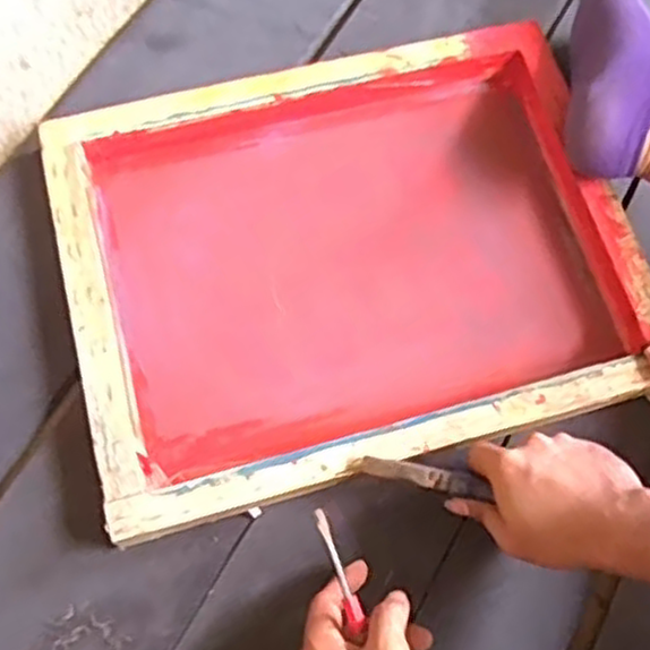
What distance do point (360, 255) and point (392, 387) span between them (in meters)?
0.119

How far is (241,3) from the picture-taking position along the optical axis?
768mm

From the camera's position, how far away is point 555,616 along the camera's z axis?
1.942ft

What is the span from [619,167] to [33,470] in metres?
0.506

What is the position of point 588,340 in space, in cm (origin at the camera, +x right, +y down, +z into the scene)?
(21.3, 1.2, 65.0)

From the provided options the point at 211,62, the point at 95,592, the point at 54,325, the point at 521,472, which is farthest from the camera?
the point at 211,62

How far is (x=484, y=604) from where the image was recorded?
1.962ft

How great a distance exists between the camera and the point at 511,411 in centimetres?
60.6

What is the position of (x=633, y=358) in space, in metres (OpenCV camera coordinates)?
(0.238, 0.026, 0.618)

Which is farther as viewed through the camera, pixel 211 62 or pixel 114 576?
pixel 211 62

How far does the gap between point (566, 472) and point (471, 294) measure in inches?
7.28

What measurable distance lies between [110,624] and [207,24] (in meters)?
0.523

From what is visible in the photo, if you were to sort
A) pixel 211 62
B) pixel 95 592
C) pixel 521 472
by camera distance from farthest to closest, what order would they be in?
pixel 211 62
pixel 95 592
pixel 521 472

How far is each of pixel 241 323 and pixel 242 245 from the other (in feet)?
0.232

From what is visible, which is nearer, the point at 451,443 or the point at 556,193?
the point at 451,443

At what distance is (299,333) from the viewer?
0.673m

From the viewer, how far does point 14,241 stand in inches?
26.72

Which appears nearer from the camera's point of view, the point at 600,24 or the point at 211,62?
the point at 600,24

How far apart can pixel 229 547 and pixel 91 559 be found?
0.099 meters

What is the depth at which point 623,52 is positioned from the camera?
2.129 feet

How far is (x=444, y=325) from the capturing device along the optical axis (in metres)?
0.661

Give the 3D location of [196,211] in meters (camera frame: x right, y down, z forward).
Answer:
(-0.110, -0.098, 0.708)

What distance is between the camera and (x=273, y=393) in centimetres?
65.1
